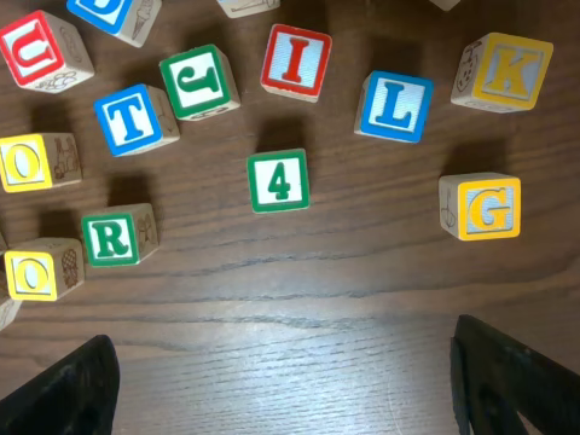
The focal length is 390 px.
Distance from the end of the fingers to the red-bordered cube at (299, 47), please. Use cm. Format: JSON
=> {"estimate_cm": 14.9}
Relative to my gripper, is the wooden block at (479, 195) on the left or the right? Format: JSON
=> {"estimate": "right"}
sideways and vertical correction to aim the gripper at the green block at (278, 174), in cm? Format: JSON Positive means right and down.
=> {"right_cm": 0.2, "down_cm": -0.7}
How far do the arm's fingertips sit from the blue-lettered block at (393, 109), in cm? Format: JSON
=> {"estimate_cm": 14.0}
